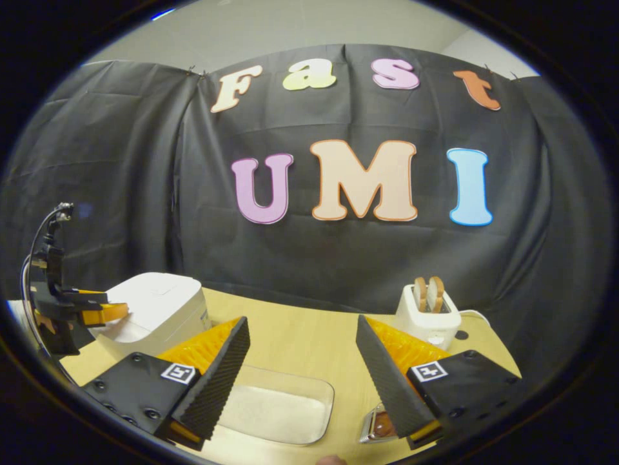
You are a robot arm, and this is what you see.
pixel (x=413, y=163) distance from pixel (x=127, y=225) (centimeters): 124
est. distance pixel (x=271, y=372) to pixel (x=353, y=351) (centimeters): 21
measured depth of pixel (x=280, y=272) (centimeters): 80
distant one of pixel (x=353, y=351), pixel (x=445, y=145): pixel (x=445, y=145)
